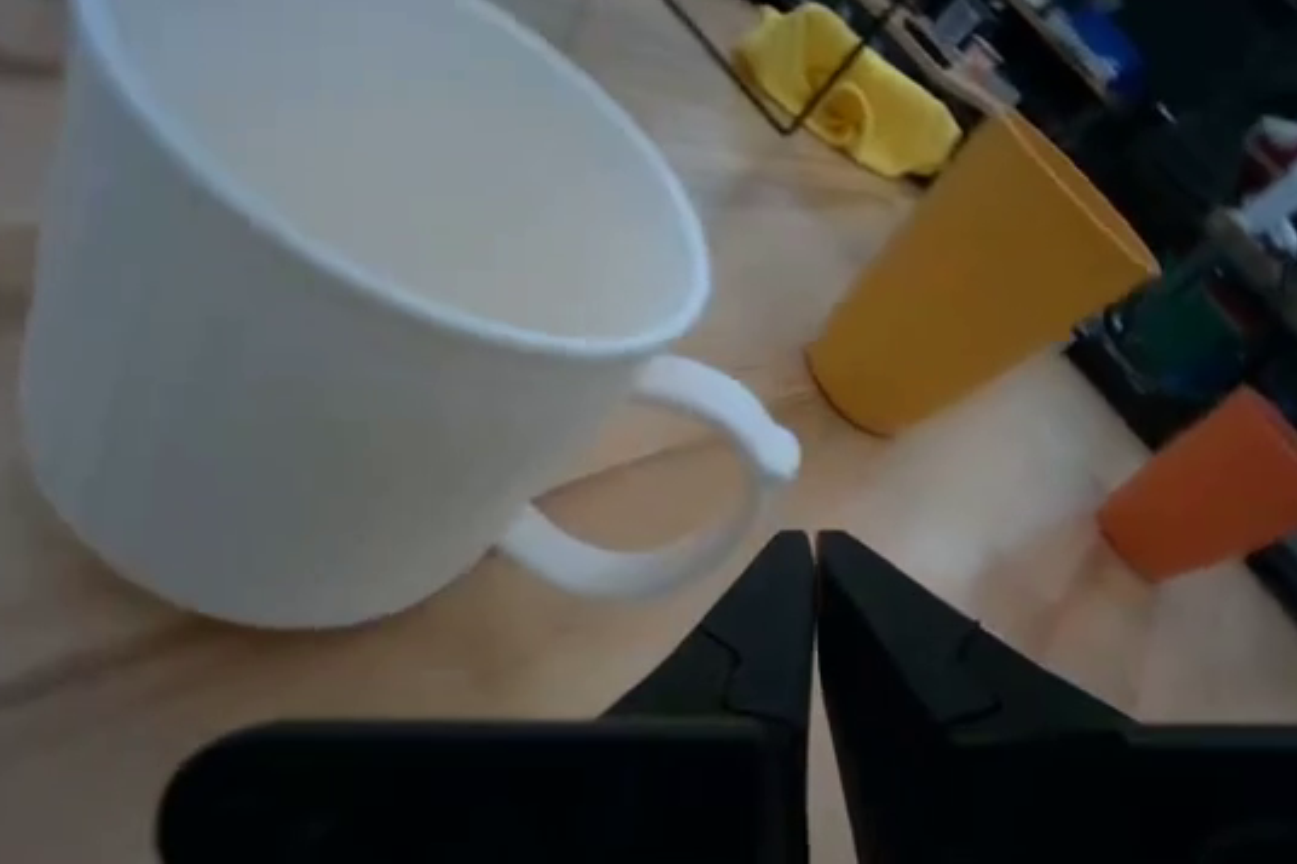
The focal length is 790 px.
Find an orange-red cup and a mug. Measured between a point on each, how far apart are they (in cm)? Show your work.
Orange-red cup: at (1237, 487), depth ≈ 40.3 cm
Mug: at (260, 315), depth ≈ 9.0 cm
Difference in the image plane ≈ 31.4 cm
Depth difference = 40.3 − 9.0 = 31.3 cm
Straight-line distance = √(difference in the image plane² + depth difference²) = √(31.4² + 31.3²) = 44.3 cm
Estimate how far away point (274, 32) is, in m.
0.122
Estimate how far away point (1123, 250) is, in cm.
26.3
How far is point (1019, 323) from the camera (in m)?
0.286
